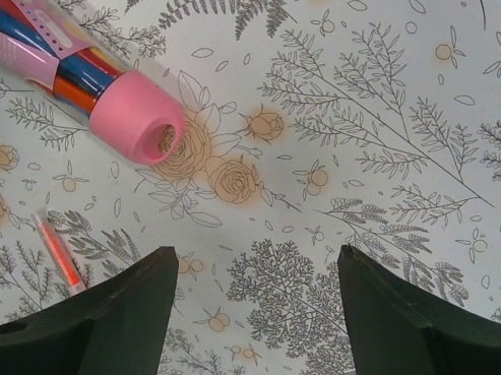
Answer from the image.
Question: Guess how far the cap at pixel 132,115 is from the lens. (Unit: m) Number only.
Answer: 0.203

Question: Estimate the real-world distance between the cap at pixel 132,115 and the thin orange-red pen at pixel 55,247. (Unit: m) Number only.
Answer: 0.118

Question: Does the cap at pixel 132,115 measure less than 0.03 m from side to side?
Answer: nope

